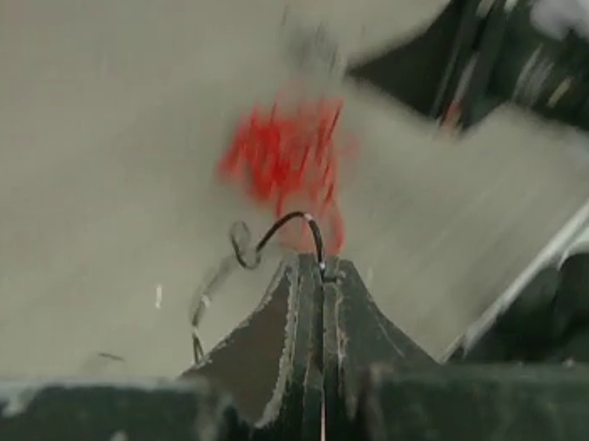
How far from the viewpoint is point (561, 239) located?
723mm

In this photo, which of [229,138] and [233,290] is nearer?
[233,290]

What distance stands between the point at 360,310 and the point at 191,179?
47.3 cm

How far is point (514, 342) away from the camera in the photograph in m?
0.605

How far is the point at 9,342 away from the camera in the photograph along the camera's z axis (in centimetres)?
46.3

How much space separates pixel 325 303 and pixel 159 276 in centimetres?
42.8

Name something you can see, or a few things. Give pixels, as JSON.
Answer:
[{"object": "thin dark wire", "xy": [280, 224]}]

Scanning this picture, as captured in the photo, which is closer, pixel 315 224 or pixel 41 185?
pixel 41 185

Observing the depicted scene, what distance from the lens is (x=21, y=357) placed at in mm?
462

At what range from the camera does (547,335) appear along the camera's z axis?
55.6 centimetres

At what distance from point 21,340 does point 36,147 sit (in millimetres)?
151

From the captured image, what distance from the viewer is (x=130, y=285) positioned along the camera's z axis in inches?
20.12

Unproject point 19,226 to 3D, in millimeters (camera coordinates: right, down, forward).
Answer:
(-201, 4, 495)

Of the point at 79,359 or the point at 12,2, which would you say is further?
the point at 12,2

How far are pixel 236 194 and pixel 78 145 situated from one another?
13.5 cm

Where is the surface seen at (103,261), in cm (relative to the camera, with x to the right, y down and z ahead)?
(-14.4, 3.1, 51.0)

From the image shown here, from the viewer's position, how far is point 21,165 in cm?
51.3

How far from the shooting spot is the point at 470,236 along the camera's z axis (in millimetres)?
673
